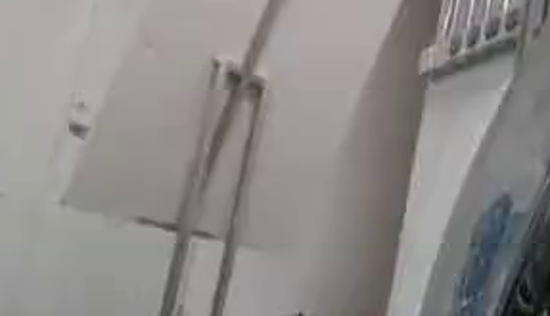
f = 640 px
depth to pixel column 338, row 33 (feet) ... 5.2
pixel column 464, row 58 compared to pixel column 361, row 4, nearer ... pixel column 361, row 4
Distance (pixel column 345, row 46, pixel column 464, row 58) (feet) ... 1.6
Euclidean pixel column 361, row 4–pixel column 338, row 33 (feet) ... 0.3
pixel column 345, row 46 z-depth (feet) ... 5.2
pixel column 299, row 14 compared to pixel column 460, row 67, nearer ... pixel column 299, row 14
